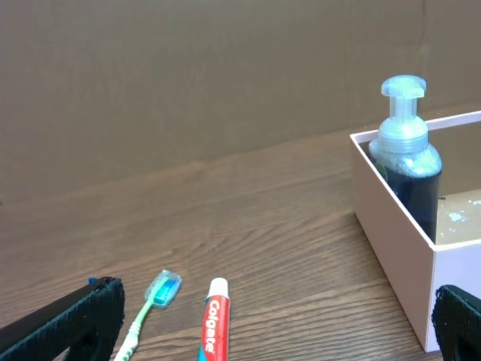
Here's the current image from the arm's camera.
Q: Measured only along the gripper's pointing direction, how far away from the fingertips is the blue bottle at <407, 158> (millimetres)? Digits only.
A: 184
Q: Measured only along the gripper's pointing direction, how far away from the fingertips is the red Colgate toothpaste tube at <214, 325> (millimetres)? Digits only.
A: 118
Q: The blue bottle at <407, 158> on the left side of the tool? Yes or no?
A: No
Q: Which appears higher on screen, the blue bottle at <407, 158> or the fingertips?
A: The blue bottle at <407, 158>
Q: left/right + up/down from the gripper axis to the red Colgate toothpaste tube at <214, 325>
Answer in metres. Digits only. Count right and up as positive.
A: [-0.053, -0.153]
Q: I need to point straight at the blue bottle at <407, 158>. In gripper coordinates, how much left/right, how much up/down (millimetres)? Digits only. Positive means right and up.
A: [108, -31]
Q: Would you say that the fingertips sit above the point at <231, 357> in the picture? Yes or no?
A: Yes
